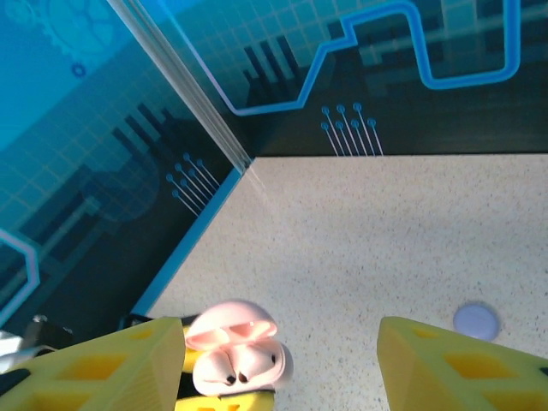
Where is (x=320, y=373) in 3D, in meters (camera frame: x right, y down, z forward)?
(0.066, 0.238, 0.481)

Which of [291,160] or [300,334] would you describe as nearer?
[300,334]

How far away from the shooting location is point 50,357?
68mm

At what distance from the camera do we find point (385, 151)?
70.7 centimetres

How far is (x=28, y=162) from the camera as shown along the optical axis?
622 mm

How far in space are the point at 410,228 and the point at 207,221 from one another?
51.4 centimetres

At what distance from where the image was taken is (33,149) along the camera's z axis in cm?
62.7

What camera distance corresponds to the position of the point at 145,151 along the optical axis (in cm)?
79.1

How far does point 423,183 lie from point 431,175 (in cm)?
2.2

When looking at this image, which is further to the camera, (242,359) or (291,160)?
(291,160)

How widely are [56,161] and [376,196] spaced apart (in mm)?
633

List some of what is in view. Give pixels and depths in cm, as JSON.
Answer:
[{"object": "lilac disc", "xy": [474, 320], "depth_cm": 41.3}, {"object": "table", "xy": [385, 222], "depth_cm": 60.0}]

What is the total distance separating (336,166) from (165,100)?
1.456 feet

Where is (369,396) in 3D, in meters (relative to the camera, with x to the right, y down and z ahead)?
(0.123, 0.244, 0.433)

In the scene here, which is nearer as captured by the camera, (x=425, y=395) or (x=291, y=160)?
(x=425, y=395)

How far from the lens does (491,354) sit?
0.224ft

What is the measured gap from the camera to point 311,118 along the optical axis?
742mm

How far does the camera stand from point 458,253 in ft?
1.64
